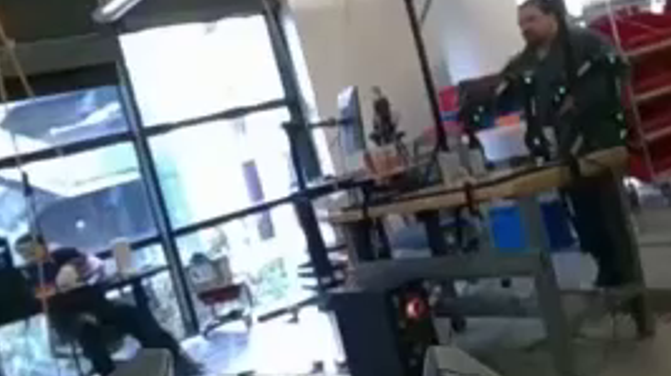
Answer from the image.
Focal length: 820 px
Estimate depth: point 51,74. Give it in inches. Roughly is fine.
Point 51,74 sits about 191 inches away.

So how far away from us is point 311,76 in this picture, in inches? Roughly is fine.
The camera is 206 inches from point 311,76.

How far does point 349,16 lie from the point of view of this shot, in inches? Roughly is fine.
The camera is 209 inches from point 349,16.

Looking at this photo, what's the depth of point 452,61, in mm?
Around 4722 millimetres.

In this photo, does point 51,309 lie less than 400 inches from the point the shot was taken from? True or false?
True

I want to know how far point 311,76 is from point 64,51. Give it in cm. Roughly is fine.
It comes to 152 centimetres.

